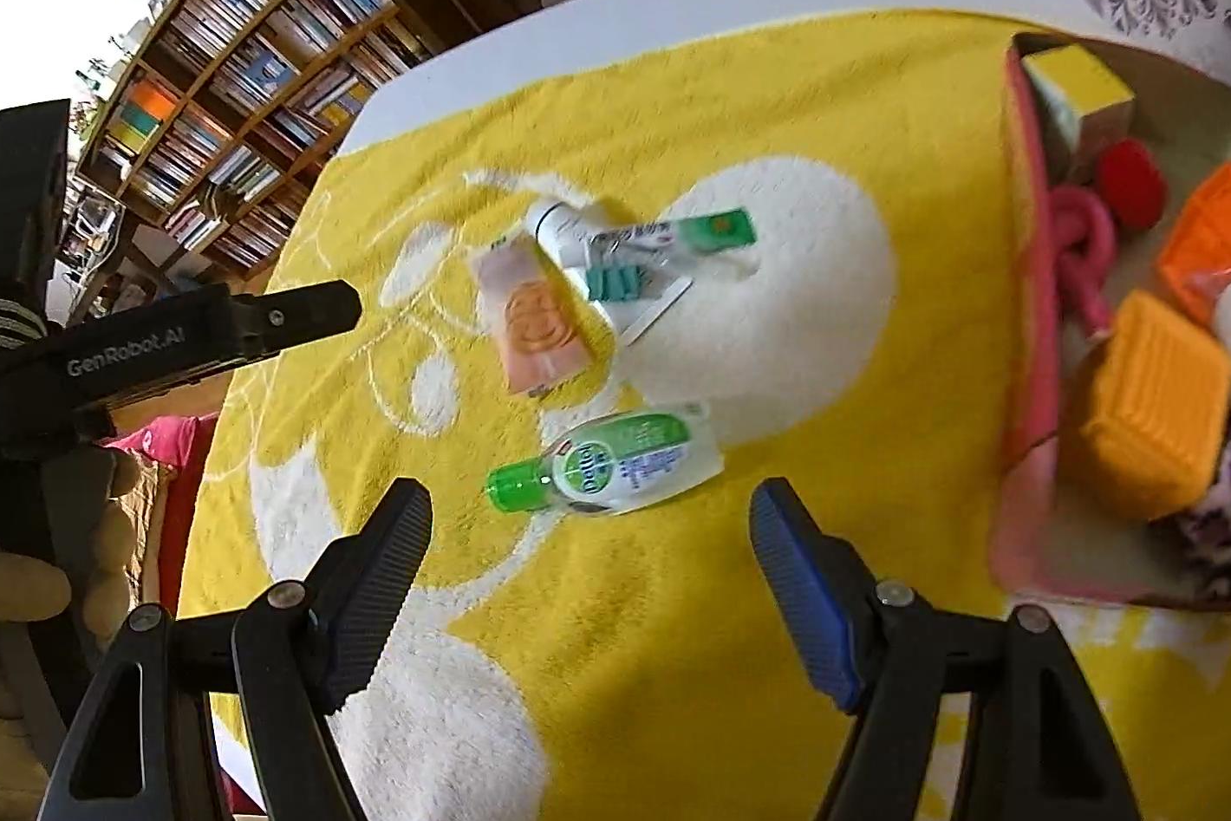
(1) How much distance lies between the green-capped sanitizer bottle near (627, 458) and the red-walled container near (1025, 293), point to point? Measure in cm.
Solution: 17.3 centimetres
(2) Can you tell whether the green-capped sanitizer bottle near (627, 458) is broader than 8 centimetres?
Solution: no
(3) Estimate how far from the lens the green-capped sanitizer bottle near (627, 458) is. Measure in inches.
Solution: 8.1 inches
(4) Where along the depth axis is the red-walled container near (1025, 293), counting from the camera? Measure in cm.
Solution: 15.2 centimetres
